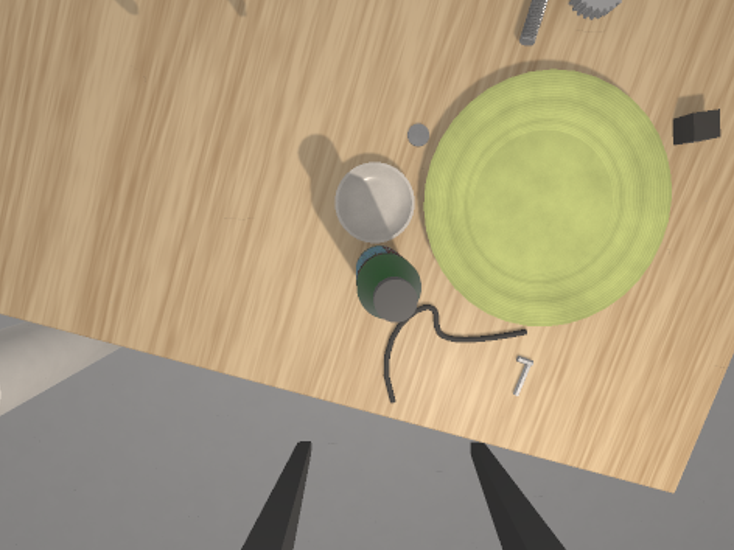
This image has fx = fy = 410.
[request] Straight-line distance, the block at <695, 126> to the plate at <548, 198>? Answer in a sentence.
[reply] The direct distance between the block at <695, 126> and the plate at <548, 198> works out to 0.157 m.
[request] How far is the bottle at <392, 289> located from the hex key at <523, 375>? Answer in a sentence.
[reply] distance from the bottle at <392, 289> to the hex key at <523, 375> is roughly 0.265 m
[request] How far into the scene is the hex key at <523, 375>, counting from the camera? Answer in a sentence.
[reply] The camera sees the hex key at <523, 375> at a depth of 0.460 m.
[request] what is distance of the bottle at <392, 289> to the camera
Answer in a sentence.
[reply] The estimated depth of the bottle at <392, 289> from the camera is 0.276 m.
[request] How much distance separates the camera from the block at <695, 126>? Answer in a sentence.
[reply] Relative to the camera, the block at <695, 126> sits at a depth of 0.405 m.
